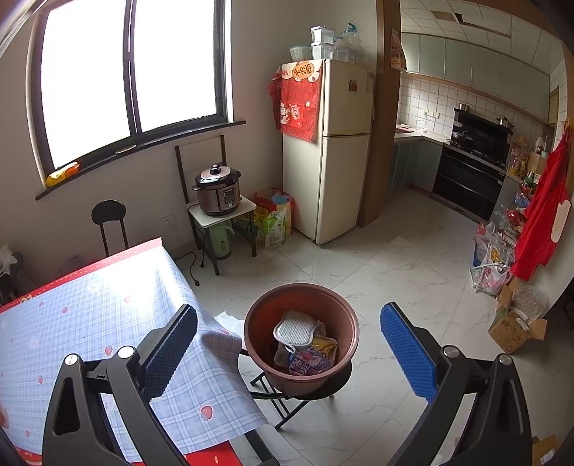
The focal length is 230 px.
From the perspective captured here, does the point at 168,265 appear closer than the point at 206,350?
No

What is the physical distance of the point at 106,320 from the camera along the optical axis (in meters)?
0.412

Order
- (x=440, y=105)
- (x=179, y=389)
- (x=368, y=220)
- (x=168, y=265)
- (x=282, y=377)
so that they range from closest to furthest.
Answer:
(x=179, y=389)
(x=282, y=377)
(x=168, y=265)
(x=368, y=220)
(x=440, y=105)

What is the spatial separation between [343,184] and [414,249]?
882 millimetres

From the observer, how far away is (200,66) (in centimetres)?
124.5

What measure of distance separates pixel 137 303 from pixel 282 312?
391 mm

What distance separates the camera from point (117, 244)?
1.288m

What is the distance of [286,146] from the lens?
5.389ft

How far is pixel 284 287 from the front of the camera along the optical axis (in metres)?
0.564

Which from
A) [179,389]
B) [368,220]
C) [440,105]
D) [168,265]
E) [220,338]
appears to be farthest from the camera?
[440,105]

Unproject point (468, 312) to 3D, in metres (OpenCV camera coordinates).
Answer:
(1.319, 0.566, 1.179)

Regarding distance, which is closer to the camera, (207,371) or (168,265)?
(207,371)

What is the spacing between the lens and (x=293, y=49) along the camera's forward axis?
119.7 centimetres

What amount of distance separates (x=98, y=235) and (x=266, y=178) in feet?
4.676

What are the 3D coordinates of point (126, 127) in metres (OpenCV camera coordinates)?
(-1.073, -0.720, 1.122)

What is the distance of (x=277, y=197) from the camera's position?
1.834 metres

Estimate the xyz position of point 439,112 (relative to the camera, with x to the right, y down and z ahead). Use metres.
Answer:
(2.238, -1.793, 2.422)

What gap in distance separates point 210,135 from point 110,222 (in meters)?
0.921

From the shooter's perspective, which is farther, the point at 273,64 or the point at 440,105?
the point at 440,105

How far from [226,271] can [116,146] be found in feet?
3.930

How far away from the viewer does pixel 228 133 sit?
150.8 centimetres

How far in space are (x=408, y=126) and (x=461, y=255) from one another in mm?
2109

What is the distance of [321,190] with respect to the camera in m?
1.527
